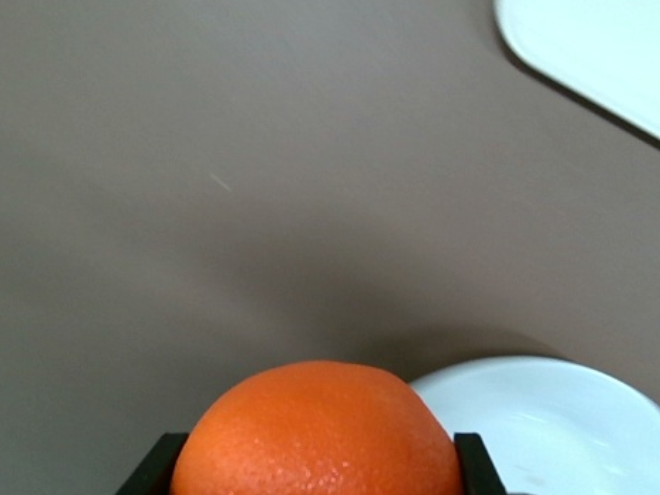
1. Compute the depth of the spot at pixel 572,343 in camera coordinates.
about 31.8 centimetres
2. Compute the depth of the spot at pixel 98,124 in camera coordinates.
about 29.4 centimetres
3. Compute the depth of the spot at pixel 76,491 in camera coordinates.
about 34.1 centimetres
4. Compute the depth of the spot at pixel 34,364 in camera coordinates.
about 32.3 centimetres
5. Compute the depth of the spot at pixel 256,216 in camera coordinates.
about 30.5 centimetres
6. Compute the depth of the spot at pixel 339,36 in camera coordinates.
about 28.4 centimetres
